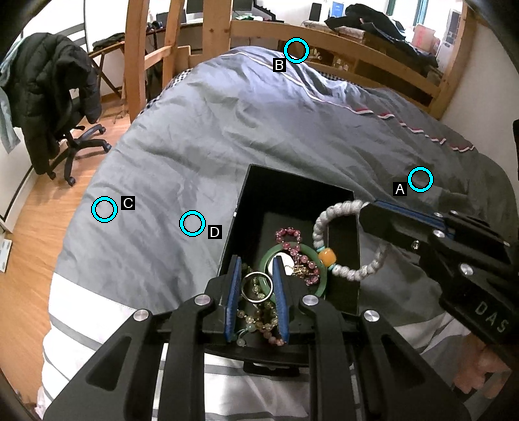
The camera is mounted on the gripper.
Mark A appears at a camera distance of 0.304m.
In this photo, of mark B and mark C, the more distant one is mark B.
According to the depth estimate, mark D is 0.214m from the camera.
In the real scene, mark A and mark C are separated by 0.518m, point to point.
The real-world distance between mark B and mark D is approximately 1.753m.
